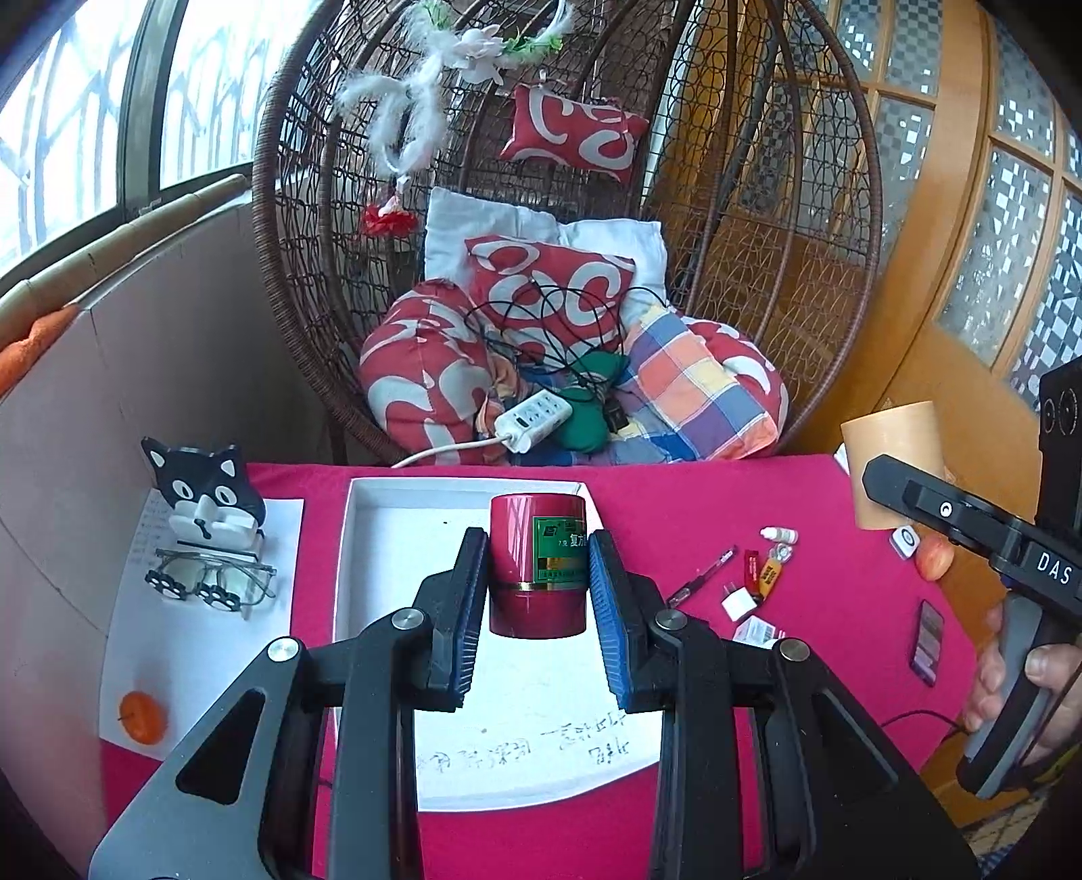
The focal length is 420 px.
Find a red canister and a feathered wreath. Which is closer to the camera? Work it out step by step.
Red canister: at (538, 566), depth ~ 10.6 cm
Feathered wreath: at (440, 89), depth ~ 37.3 cm
Comparison: 10.6 < 37.3
Closer: red canister
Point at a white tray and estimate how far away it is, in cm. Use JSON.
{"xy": [379, 515], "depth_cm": 40.8}
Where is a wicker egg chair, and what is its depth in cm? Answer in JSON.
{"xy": [571, 201], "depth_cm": 91.2}
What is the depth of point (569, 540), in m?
0.111
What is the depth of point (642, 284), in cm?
88.9
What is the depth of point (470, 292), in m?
0.761
